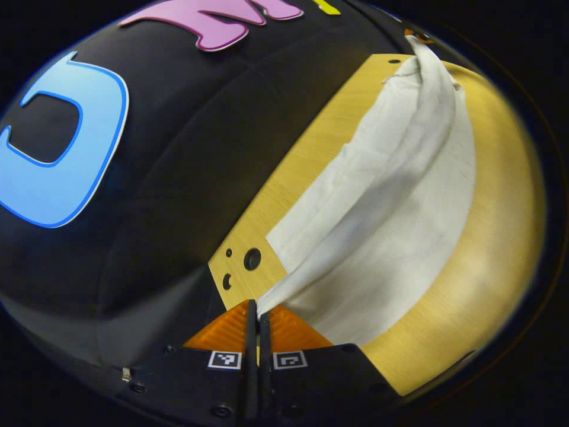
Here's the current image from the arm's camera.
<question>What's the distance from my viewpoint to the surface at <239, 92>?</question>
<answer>Roughly 24.9 cm</answer>
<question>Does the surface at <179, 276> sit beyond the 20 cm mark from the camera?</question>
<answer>Yep</answer>
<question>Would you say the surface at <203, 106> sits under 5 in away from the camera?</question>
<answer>Nope</answer>
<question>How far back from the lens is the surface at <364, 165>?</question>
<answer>Roughly 30.4 cm</answer>
